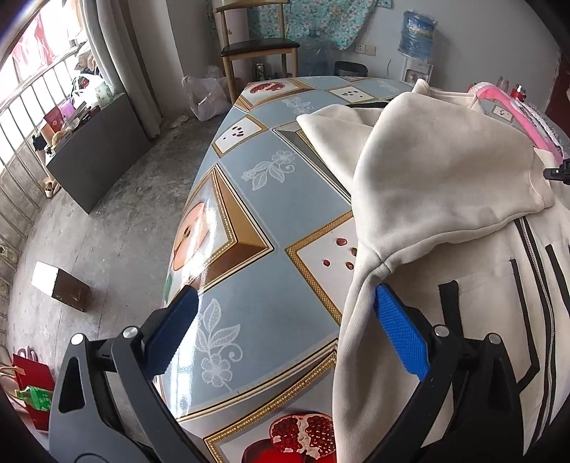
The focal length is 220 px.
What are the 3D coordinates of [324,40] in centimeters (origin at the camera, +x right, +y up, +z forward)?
(26.2, 131.3, 111.0)

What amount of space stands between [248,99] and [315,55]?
1.361 meters

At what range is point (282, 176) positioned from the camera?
198 millimetres

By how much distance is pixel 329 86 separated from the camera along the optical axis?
32.5 centimetres

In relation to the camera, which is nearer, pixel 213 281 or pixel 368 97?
pixel 213 281

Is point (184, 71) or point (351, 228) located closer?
point (351, 228)

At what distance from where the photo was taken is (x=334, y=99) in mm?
291

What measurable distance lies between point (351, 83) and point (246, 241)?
363mm

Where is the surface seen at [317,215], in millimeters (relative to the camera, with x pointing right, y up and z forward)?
(24, 9, 173)

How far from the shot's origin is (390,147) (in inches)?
5.62

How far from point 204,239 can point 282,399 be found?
13.4cm

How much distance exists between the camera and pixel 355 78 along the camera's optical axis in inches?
13.80

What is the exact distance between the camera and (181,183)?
34.65 inches

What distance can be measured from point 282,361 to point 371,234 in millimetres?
95

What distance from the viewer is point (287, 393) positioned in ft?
0.341

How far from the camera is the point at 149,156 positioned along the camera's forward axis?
3.347 feet

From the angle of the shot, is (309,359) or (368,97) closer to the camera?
(309,359)
